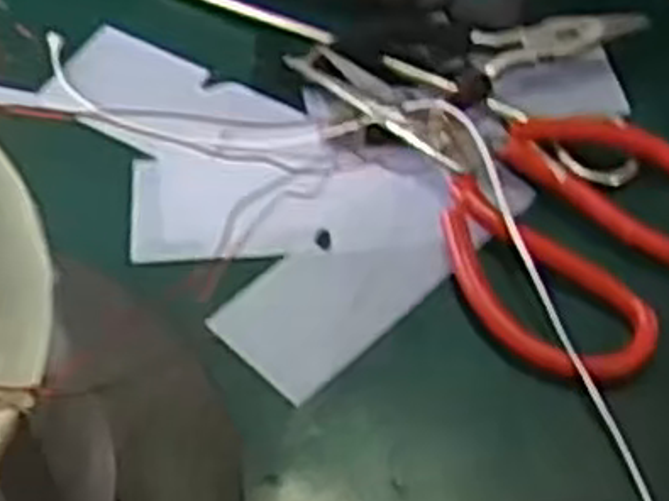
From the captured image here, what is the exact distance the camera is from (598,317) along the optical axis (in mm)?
381

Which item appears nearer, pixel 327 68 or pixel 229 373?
pixel 229 373

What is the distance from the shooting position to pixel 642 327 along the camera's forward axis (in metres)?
0.374

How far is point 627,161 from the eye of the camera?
0.415m

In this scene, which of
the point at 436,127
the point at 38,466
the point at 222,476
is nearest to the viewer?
the point at 38,466

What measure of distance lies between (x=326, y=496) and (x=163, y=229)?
11.4cm

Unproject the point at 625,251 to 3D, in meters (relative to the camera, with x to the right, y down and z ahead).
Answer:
(0.102, 0.000, 0.401)

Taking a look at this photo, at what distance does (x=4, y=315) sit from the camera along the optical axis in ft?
0.767

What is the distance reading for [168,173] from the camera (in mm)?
421

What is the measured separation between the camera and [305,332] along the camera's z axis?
385mm

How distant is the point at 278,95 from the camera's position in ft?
1.432

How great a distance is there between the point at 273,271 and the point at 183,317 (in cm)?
3.5

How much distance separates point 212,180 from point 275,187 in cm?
2.3

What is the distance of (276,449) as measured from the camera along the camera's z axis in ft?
1.183

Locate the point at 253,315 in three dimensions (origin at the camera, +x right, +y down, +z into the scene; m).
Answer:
(-0.027, 0.022, 0.388)

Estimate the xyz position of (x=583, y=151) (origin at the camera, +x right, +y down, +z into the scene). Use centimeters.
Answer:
(9.1, -3.7, 42.1)

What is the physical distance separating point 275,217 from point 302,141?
0.107 ft

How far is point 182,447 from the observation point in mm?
347

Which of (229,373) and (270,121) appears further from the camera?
(270,121)

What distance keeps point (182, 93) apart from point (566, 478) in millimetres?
203

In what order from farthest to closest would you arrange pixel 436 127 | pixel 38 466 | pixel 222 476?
pixel 436 127 > pixel 222 476 > pixel 38 466

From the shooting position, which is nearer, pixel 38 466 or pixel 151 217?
pixel 38 466
